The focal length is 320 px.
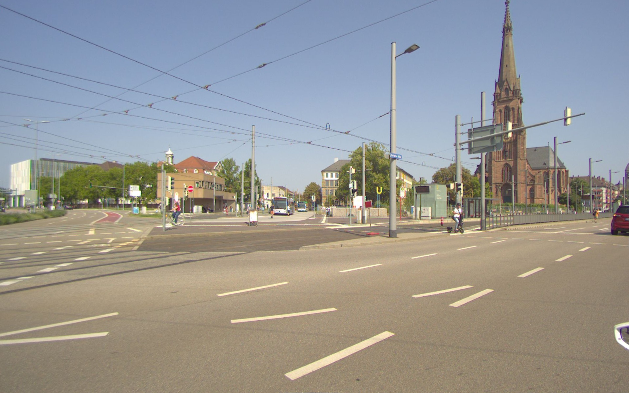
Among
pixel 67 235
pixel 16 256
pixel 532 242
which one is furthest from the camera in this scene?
pixel 67 235

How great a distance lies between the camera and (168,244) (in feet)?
41.1

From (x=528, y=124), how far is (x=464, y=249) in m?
10.6

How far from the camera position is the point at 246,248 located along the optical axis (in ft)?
38.1

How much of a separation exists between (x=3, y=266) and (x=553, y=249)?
15.8 meters

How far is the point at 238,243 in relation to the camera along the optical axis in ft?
42.8

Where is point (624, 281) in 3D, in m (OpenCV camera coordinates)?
(6.02, 1.56, 6.31)

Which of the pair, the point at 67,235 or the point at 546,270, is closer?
the point at 546,270

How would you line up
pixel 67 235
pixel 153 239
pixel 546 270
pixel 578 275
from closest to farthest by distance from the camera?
pixel 578 275 → pixel 546 270 → pixel 153 239 → pixel 67 235

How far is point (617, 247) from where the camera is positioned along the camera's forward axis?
11.0m

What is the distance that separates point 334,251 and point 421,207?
3115 centimetres

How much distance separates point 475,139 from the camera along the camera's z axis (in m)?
19.5

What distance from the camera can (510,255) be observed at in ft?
30.5

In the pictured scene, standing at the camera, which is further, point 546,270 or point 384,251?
point 384,251

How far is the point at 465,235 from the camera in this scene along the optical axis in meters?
15.4

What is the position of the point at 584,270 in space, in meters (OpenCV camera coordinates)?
(6.01, 1.54, 7.25)

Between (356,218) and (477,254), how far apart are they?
20.7 meters

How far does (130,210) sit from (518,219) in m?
45.7

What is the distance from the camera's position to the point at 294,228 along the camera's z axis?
21179mm

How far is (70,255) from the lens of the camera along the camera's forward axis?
9468 millimetres

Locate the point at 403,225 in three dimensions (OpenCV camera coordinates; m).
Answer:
(7.10, 2.05, 26.35)

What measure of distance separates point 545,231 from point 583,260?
1160cm
